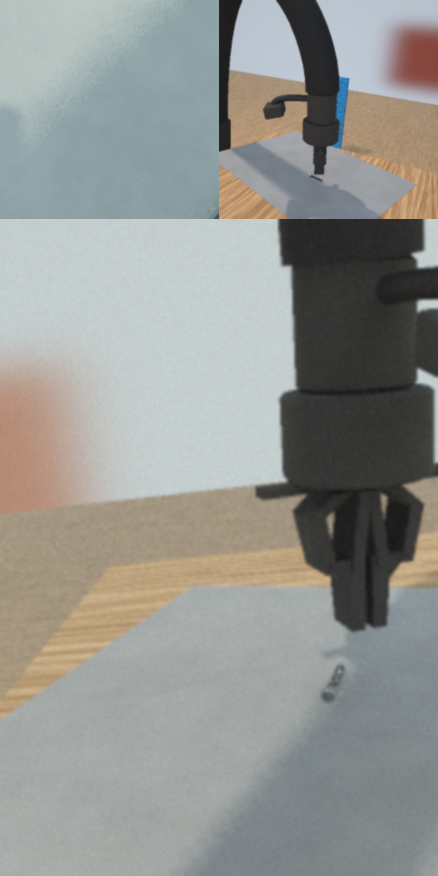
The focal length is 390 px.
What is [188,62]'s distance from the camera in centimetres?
16.2

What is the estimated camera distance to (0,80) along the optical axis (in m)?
0.168

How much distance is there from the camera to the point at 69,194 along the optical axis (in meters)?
0.179

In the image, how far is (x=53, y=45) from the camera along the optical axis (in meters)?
0.163

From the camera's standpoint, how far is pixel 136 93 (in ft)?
0.545

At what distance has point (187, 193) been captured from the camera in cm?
17.6
